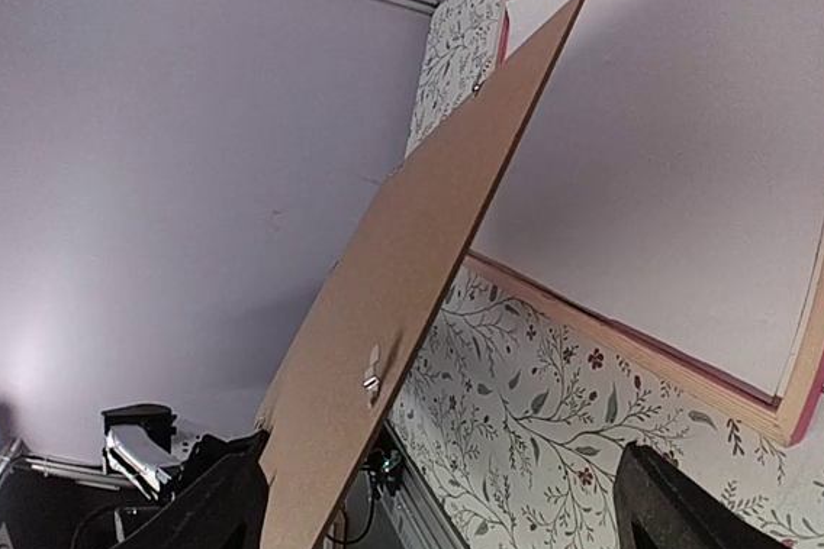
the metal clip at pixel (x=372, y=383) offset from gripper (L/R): left: 2 centimetres
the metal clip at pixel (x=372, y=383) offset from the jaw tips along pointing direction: 7 centimetres
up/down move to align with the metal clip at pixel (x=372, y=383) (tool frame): down: 4 centimetres
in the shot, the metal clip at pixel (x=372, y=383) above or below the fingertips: above
